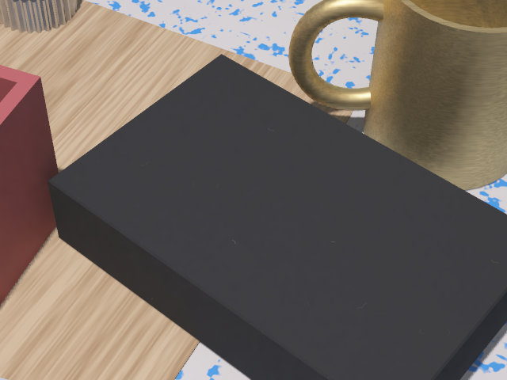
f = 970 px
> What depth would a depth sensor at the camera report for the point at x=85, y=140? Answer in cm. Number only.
43.9
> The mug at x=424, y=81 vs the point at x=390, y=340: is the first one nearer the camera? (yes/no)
no
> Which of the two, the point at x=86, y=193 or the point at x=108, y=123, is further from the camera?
point at x=108, y=123
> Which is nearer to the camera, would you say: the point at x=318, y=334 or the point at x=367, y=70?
point at x=318, y=334
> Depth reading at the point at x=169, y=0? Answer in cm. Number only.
51.2
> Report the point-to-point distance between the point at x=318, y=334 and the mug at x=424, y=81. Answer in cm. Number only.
11.7
